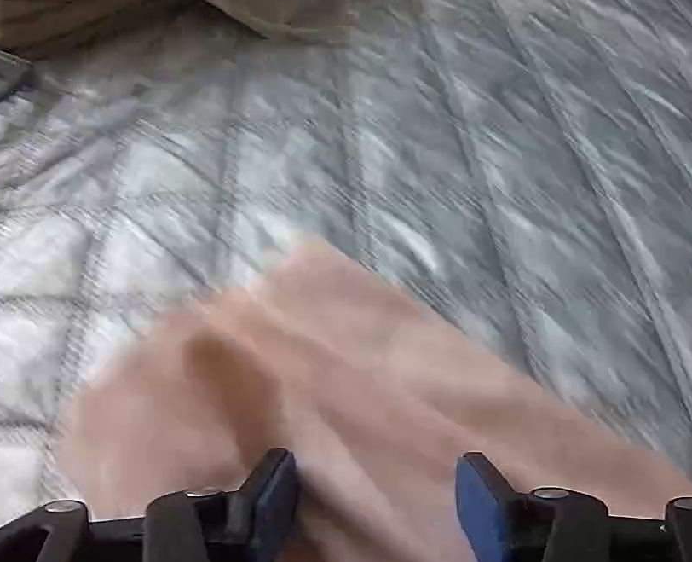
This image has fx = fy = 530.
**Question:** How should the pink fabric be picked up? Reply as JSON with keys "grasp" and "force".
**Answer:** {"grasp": "pinch a raised fold or edge", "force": "gentle"}

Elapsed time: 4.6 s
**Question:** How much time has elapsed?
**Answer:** 4.6 s

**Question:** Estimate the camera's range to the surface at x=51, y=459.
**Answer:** Approx. 12.7 centimeters

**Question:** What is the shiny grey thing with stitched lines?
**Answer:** A quilted fabric sheet

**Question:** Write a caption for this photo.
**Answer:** A robot gripper hovers over a piece of pink fabric lying on a silvery quilted surface.

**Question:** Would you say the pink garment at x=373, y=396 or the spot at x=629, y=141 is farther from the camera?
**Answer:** The spot at x=629, y=141

